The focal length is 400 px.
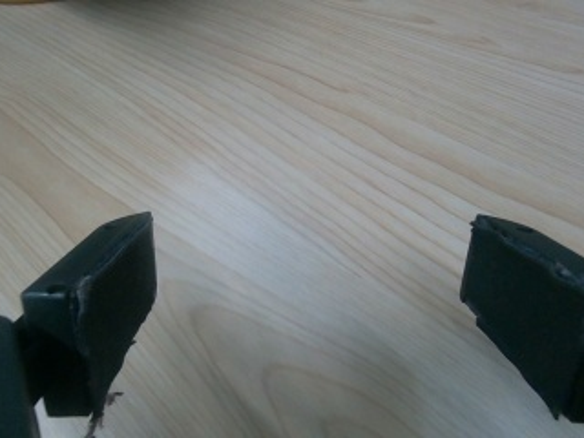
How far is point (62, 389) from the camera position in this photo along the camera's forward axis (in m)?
0.064

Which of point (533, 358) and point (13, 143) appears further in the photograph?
point (13, 143)

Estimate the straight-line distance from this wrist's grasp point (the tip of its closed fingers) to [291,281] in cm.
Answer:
2.6

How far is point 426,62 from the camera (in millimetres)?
221

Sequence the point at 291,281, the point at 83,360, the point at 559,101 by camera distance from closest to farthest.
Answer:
the point at 83,360 < the point at 291,281 < the point at 559,101

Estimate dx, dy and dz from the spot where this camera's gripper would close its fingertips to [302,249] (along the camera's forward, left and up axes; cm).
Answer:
(3.0, -0.1, -0.4)

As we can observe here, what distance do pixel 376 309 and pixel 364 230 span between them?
0.031 m

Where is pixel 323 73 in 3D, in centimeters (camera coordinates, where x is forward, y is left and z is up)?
(21.2, -1.7, 7.7)

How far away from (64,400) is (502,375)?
4.51 inches

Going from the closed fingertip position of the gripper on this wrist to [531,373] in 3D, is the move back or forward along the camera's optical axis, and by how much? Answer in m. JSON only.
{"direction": "back", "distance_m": 0.035}

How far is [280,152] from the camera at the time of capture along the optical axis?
17.3cm

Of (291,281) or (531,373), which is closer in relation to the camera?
(531,373)

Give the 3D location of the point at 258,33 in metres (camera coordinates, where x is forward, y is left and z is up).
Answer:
(0.236, 0.020, 0.111)

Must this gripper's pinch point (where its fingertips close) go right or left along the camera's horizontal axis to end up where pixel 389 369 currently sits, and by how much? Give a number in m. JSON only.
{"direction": "right", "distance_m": 0.026}

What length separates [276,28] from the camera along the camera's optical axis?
240 mm

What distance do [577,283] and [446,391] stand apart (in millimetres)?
62

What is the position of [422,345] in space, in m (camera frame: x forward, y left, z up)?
(0.123, -0.040, -0.039)

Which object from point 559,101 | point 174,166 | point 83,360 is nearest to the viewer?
point 83,360

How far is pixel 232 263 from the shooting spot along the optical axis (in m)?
0.138

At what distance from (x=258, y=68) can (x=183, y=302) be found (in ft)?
0.456

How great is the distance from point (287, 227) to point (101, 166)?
0.277ft

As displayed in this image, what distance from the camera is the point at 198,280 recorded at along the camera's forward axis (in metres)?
0.133

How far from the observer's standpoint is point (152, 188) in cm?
15.7

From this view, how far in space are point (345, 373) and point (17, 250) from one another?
0.396ft

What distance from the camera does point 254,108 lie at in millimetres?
192

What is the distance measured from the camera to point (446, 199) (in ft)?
0.525
